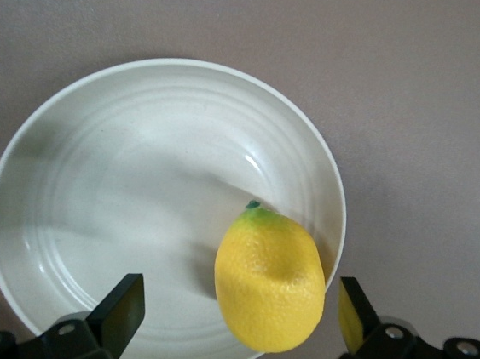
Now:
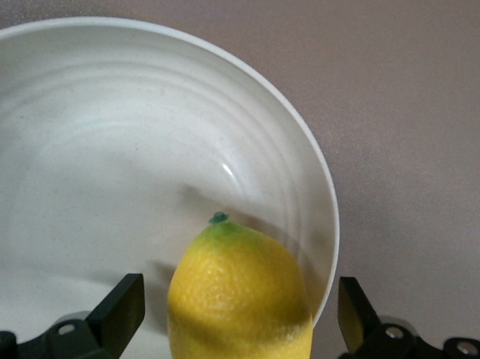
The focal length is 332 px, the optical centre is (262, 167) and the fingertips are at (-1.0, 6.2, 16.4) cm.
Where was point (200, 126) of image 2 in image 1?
[235, 133]
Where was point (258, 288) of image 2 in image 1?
[284, 256]
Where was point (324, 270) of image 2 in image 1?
[334, 245]
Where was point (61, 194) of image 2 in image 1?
[131, 188]
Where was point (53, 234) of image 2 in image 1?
[125, 218]
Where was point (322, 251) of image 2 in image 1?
[333, 230]
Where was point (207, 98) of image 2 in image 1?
[240, 111]
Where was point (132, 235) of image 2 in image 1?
[183, 218]
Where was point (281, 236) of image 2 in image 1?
[300, 218]
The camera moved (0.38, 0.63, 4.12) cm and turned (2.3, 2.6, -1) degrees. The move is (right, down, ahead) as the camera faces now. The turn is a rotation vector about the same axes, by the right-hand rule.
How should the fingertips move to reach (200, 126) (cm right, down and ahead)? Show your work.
Same point in image 1: (235, 133)
Lens distortion: small
Corrected for the turn = (235, 133) rotated by (-2.3, -2.6, 1) degrees = (220, 146)
Parallax in x = 220 - 200 = 20 px
Pixels from centre = 220 - 262 = -42 px
Depth = (focal length * move right - pixels from centre * move ahead) / parallax = (332 * 0.38 - (-42) * 4.12) / 20 = (126.16 - (-173.04)) / 20 = 299.2 / 20 = 15.0 cm
Right of the camera = (x - centre x) * depth / focal length = (200 - 262) * 15.0 / 332 = -2.8 cm
Down from the camera = (y - centre y) * depth / focal length = (126 - 167) * 15.0 / 332 = -1.9 cm
From the fingertips = (right, down, depth) - fingertips = (-2.8, -1.9, 15.0) - (-1.0, 6.2, 16.4) = (-1.8, -8.1, -1.4) cm
If I closed now, would that point be between the fingertips? no
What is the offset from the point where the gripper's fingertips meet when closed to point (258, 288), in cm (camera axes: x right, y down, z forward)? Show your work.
Same point in image 1: (284, 256)
Lens distortion: small
Corrected for the turn = (284, 256) rotated by (-2.3, -2.6, 1) degrees = (267, 271)
Parallax in y = 271 - 288 = -17 px
Pixels from centre = 271 - 167 = 104 px
Depth = (focal length * move down - pixels from centre * move ahead) / parallax = (332 * 0.63 - 104 * 4.12) / (-17) = (209.16 - 428.48) / (-17) = -219.32 / (-17) = 12.9 cm
Right of the camera = (x - centre x) * depth / focal length = (258 - 262) * 12.9 / 332 = -0.2 cm
Down from the camera = (y - centre y) * depth / focal length = (288 - 167) * 12.9 / 332 = 4.7 cm
From the fingertips = (right, down, depth) - fingertips = (-0.2, 4.7, 12.9) - (-1.0, 6.2, 16.4) = (0.8, -1.5, -3.5) cm
If I closed now, would that point be between the fingertips? maybe
